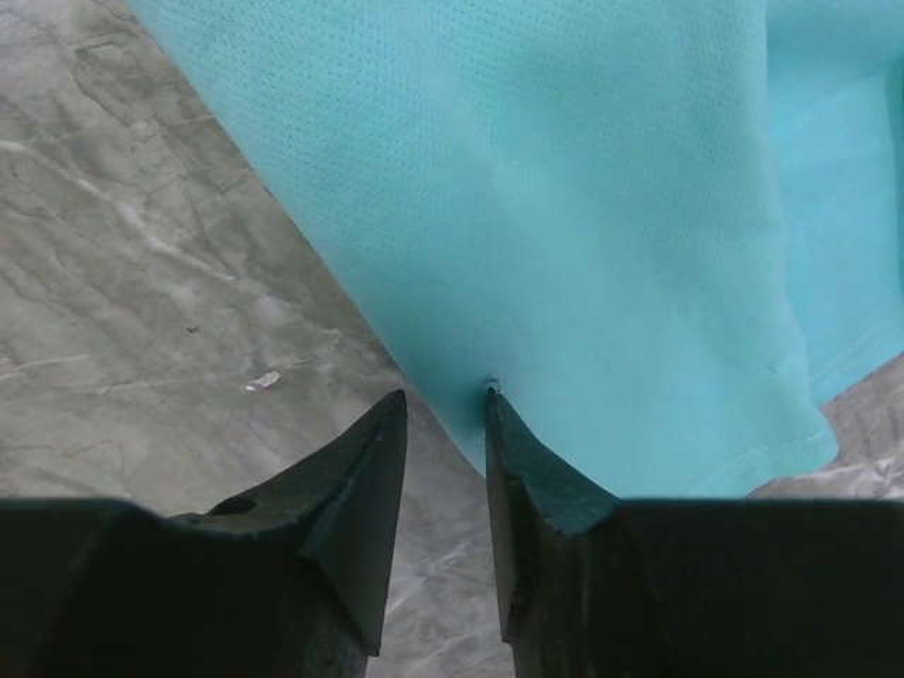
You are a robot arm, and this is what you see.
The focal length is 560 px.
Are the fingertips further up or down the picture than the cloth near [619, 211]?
down
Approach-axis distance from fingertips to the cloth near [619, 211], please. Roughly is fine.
3 centimeters
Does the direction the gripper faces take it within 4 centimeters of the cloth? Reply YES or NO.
NO
